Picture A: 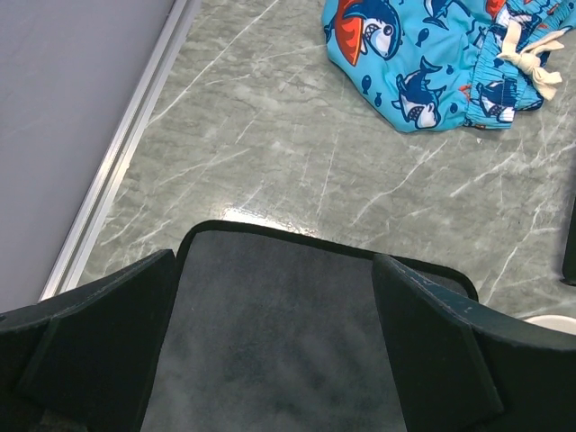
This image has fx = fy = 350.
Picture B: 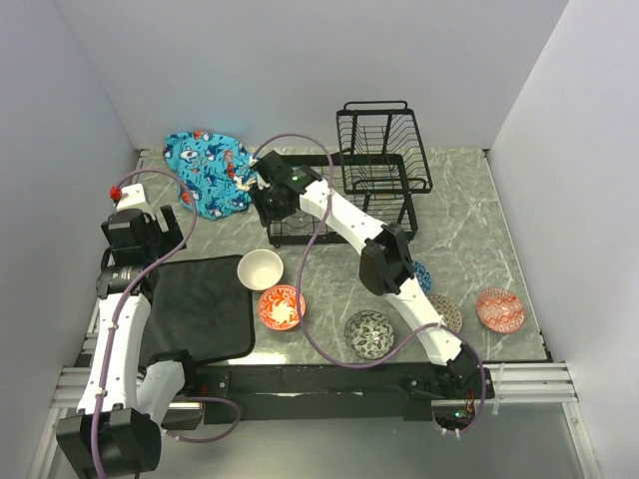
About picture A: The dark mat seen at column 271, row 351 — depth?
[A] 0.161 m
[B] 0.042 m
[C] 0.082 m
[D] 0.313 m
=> [D] 0.313 m
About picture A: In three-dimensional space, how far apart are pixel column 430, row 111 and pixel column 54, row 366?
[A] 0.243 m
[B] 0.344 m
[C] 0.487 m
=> [B] 0.344 m
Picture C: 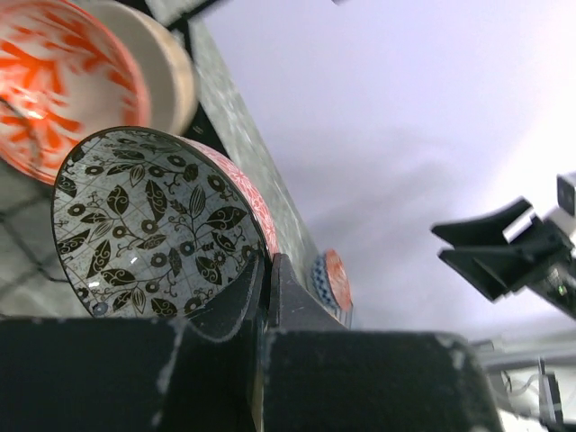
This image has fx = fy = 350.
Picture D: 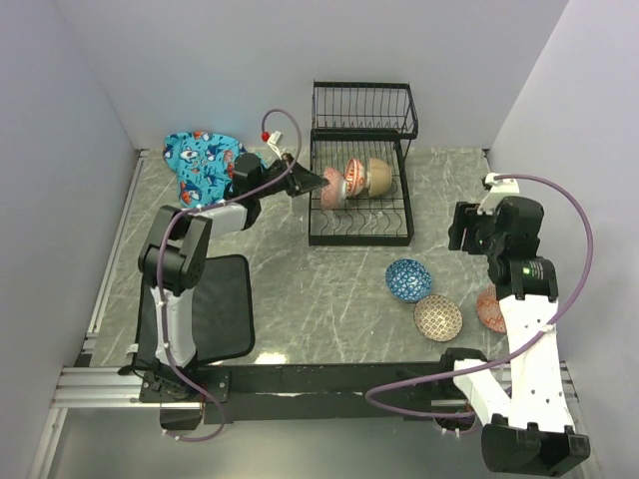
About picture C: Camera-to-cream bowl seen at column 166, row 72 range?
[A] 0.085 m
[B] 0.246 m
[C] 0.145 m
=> [B] 0.246 m
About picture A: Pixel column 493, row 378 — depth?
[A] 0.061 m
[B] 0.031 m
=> [A] 0.061 m
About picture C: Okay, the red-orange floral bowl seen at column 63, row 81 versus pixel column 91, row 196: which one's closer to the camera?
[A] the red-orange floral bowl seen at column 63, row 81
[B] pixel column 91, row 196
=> [B] pixel column 91, row 196
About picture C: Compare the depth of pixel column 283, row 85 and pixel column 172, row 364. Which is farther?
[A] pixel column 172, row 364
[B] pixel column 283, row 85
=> [B] pixel column 283, row 85
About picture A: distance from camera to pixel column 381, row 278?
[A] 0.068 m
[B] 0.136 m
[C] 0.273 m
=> [B] 0.136 m
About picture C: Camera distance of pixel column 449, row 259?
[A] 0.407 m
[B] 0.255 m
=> [A] 0.407 m
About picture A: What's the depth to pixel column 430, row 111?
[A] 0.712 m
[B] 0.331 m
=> [B] 0.331 m
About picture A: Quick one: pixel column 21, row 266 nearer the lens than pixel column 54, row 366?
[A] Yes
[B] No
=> [B] No
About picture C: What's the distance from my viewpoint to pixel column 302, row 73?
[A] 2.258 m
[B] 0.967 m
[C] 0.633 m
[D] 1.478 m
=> [C] 0.633 m
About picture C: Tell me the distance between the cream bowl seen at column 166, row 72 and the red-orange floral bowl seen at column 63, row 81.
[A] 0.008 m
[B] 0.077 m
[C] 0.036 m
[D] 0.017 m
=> [B] 0.077 m
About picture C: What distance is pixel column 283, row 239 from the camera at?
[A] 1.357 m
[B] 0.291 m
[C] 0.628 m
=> [C] 0.628 m
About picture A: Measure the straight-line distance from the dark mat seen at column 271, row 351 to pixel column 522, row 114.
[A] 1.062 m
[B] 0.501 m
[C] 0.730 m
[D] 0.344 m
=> [D] 0.344 m
